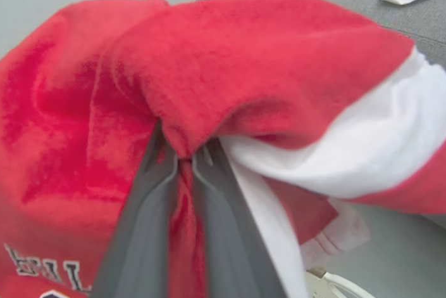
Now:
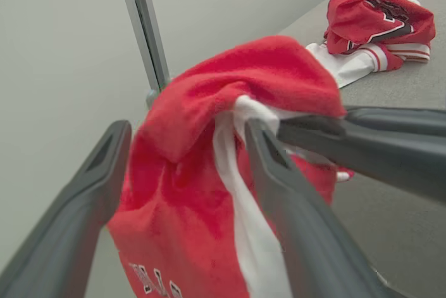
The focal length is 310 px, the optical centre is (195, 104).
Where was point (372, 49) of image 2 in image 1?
out of view
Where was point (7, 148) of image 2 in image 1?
hidden
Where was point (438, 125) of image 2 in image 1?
moved
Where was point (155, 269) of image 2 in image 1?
moved
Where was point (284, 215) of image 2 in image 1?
on the gripper
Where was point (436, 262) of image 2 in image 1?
out of view
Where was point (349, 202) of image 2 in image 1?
hidden
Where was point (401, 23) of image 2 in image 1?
out of view
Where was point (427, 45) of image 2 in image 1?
out of view
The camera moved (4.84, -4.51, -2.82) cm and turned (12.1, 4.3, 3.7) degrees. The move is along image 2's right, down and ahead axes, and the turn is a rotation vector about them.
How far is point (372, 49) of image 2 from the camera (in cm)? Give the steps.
Same point in image 1: out of view, so can't triangulate
Estimated depth ≈ 41.8 cm
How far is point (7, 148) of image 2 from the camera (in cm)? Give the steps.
Same point in image 1: hidden, so can't triangulate
Estimated depth ≈ 55.5 cm
